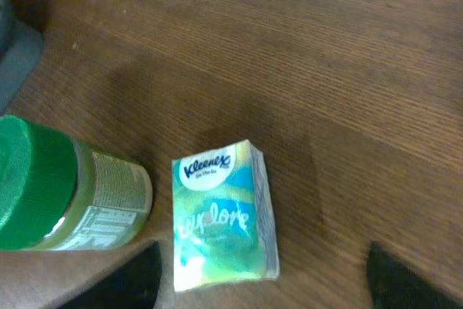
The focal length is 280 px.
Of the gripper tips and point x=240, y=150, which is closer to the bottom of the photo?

the gripper tips

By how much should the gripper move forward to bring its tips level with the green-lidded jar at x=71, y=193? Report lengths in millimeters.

46 millimeters

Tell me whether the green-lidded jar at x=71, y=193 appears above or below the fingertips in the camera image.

above

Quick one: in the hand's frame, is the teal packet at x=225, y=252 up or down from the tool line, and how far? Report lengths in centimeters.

down: 2.8 centimeters

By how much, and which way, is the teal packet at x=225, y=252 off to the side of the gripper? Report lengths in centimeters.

left: 1.7 centimeters

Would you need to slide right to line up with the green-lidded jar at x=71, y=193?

no

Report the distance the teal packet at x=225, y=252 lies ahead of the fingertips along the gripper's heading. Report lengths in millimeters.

31 millimeters

